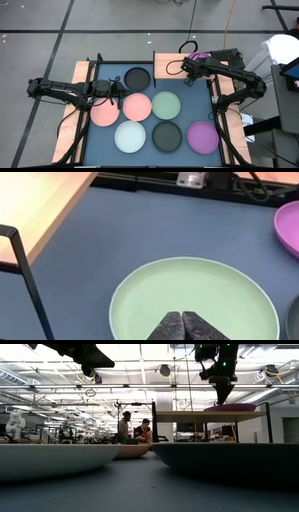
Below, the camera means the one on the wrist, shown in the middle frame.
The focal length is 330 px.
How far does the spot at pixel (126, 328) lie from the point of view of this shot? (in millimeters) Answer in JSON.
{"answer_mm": 381}
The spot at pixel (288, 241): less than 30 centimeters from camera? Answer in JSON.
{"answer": false}
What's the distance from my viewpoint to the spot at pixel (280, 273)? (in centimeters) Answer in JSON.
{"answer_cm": 48.1}
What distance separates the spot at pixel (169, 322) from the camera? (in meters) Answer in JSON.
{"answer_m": 0.096}
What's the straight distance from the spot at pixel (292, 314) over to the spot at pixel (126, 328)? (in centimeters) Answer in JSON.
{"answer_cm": 20.4}
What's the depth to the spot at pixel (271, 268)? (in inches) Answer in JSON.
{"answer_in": 19.3}
